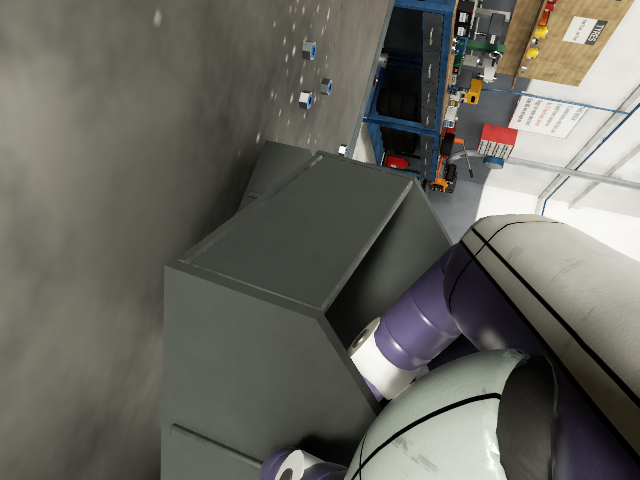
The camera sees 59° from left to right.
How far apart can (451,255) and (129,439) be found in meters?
0.365

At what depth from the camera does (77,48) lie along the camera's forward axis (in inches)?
10.44

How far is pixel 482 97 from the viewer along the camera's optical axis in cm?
602.6

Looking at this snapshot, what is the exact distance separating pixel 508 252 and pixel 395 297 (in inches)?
6.18

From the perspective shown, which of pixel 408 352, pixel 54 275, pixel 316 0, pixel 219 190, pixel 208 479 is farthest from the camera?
pixel 316 0

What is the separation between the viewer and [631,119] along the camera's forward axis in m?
5.611

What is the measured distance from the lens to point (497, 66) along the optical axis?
17.178 feet

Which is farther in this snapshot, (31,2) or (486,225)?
(31,2)

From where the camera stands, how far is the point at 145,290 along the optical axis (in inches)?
15.17

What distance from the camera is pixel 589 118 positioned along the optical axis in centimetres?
583.7

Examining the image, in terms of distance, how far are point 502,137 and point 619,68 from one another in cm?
192.0

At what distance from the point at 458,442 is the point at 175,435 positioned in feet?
0.397

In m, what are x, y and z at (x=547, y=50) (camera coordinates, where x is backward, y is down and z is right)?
(-4.745, -1.582, 1.899)

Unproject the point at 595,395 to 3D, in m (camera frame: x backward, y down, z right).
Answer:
(-0.066, 0.018, 0.032)

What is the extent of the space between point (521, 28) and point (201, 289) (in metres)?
4.975

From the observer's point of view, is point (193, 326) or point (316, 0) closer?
point (193, 326)

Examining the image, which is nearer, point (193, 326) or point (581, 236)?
point (581, 236)

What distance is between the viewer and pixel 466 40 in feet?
13.544

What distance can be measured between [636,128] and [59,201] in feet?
21.416

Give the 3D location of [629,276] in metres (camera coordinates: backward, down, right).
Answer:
(-0.085, 0.005, 0.046)

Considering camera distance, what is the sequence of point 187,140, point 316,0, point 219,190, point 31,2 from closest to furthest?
point 31,2
point 187,140
point 219,190
point 316,0

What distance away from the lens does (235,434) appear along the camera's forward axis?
0.170 m

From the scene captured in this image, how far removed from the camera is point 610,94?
5.237m
